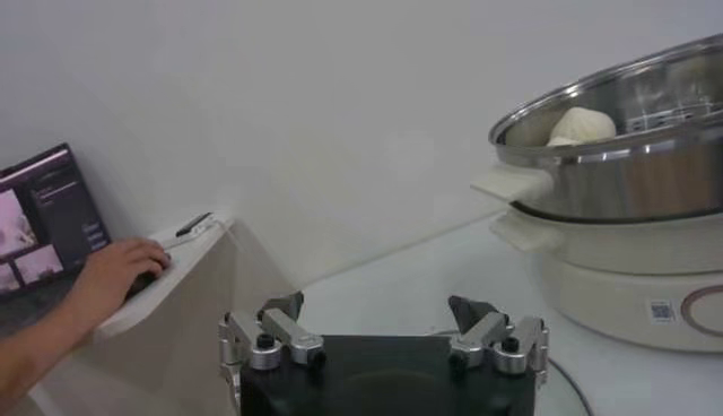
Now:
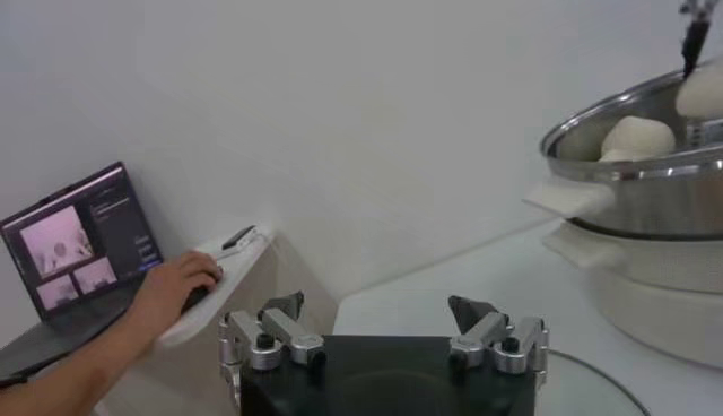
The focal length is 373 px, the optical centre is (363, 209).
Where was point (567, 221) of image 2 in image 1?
[511, 205]
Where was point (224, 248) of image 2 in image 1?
[178, 235]
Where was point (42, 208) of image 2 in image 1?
out of view
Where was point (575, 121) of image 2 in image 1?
[524, 111]
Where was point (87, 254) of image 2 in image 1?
[30, 242]
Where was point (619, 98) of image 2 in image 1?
[566, 91]
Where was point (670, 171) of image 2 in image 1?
[605, 155]
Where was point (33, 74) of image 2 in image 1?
out of view
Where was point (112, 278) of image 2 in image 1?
[58, 267]
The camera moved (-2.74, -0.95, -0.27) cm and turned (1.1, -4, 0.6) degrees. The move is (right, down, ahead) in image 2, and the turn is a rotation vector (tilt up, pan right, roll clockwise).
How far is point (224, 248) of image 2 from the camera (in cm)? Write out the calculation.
In image 1: (178, 235)
Lens distortion: small
Corrected for the turn = (178, 235) rotated by (-1.1, 4, -0.6) degrees = (209, 243)
Disparity in x = 209 − 224 = -15 px
Pixels from centre = 209 − 363 = -154 px
Depth = (focal length × move right − pixels from centre × move ahead) ÷ disparity = (373 × (-2.74) − (-154) × (-0.27)) ÷ (-15) = (-1022.02 − 41.58) ÷ (-15) = -1063.6 ÷ (-15) = 70.9 cm
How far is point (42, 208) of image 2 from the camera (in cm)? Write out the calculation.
In image 1: out of view, so can't triangulate
Estimated depth ≈ 77.8 cm
